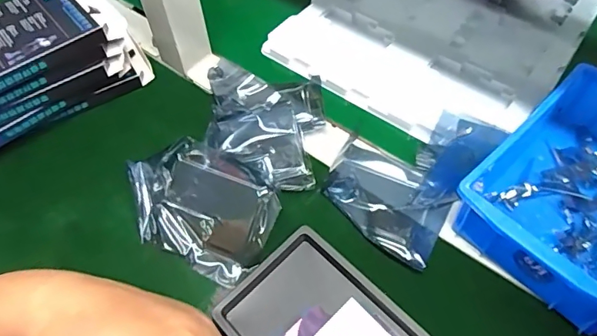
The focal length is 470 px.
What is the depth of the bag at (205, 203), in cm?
38.0
